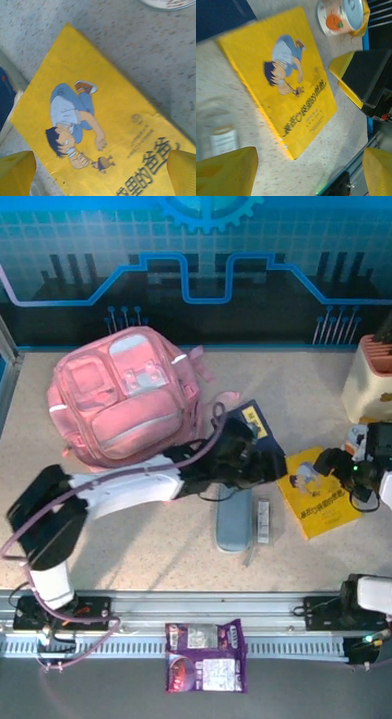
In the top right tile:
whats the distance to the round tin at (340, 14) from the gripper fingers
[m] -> It measures 0.263 m.
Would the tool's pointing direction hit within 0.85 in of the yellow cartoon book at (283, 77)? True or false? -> false
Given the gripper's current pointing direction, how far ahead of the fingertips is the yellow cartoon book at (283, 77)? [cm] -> 15.7 cm.
